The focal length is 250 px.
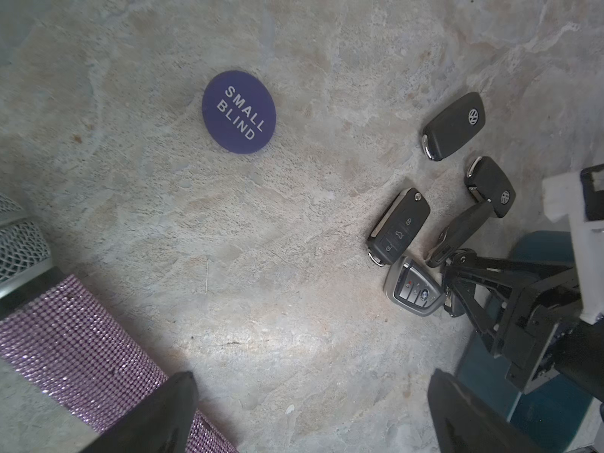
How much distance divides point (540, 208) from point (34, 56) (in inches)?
17.92

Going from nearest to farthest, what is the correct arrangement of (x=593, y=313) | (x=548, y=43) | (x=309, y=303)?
1. (x=593, y=313)
2. (x=309, y=303)
3. (x=548, y=43)

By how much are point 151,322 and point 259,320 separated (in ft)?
0.23

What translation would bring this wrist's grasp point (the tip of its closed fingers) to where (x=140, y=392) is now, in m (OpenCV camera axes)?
(-0.096, 0.034, 0.052)

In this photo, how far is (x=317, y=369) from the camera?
22.0 centimetres

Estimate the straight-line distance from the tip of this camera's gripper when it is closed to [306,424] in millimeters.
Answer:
174

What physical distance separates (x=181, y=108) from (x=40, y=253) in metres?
0.10

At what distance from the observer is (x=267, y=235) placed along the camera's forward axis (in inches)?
7.45

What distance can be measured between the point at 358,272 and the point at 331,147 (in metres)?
0.10

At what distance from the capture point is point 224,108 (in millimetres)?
166

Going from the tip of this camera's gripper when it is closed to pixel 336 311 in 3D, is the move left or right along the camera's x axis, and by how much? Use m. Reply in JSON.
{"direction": "right", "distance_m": 0.026}

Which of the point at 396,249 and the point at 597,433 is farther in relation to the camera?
the point at 597,433

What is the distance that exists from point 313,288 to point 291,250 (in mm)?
37

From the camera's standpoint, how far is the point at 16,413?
0.505ft

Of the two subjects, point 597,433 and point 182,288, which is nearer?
point 182,288

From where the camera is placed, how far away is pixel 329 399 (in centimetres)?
22.9

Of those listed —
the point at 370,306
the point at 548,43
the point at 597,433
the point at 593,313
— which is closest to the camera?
the point at 593,313

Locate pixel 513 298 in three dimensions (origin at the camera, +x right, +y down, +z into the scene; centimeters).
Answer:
(15.2, 4.9, 17.1)

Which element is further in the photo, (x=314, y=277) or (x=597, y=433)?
(x=597, y=433)

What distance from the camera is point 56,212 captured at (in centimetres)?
14.9

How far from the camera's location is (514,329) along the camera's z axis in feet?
0.54

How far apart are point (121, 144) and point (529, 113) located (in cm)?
37.0

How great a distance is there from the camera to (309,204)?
0.646ft

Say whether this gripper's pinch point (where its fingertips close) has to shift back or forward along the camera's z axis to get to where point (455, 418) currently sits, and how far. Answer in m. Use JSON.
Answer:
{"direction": "back", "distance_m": 0.023}

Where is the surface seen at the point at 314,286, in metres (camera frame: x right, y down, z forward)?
(0.011, 0.047, 0.208)

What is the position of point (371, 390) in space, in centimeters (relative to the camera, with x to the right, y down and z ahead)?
(7.0, 15.3, 24.4)

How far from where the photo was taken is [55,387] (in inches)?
5.00
